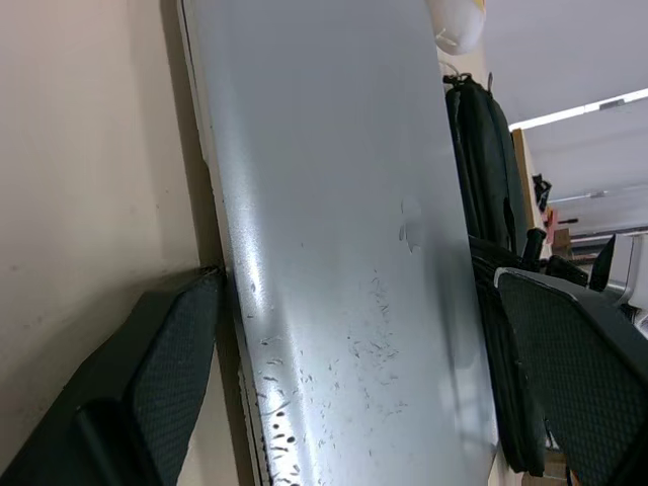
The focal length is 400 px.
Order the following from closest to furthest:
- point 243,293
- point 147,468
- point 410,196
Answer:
1. point 147,468
2. point 243,293
3. point 410,196

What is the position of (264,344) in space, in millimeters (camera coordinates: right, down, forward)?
(-13, 23, 91)

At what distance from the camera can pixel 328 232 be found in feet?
0.376

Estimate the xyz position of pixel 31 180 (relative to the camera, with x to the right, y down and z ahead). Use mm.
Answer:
(-53, -11, 72)

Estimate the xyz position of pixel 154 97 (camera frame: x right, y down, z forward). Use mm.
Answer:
(-41, -35, 96)

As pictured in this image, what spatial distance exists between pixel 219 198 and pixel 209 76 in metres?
0.027

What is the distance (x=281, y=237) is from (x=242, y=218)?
12 millimetres

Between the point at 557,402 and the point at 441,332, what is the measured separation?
110 millimetres

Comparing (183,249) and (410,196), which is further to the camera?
(410,196)

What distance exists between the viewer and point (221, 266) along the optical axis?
0.097m

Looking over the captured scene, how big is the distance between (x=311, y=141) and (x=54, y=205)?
0.064m

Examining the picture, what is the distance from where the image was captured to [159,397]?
64 millimetres

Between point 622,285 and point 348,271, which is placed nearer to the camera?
point 348,271

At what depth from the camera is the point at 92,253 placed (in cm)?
7.9

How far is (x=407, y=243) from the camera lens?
162 millimetres

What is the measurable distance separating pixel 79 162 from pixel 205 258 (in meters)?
0.033

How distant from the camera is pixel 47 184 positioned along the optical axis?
0.074m

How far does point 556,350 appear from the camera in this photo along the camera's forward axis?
0.076 m

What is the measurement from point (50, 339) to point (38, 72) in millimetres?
51

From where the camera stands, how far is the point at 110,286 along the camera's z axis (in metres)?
0.082

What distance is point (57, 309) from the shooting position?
73 millimetres

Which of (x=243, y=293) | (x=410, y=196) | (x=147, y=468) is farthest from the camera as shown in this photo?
(x=410, y=196)
